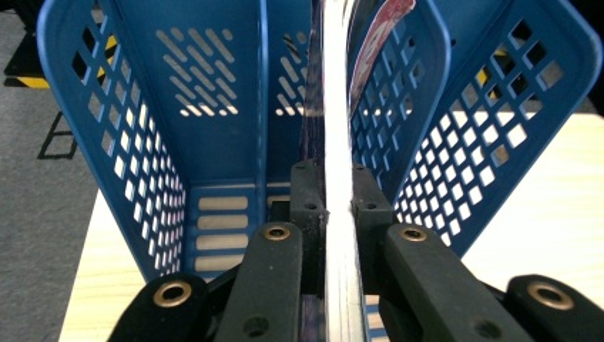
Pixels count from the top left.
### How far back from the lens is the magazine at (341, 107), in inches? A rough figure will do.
4 in

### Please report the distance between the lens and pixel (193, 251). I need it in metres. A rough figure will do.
0.34 m

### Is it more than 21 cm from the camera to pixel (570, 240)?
Yes

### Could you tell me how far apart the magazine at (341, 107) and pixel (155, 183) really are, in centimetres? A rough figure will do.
20 cm

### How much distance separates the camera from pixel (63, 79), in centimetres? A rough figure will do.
13 cm

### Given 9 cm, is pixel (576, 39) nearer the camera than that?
No

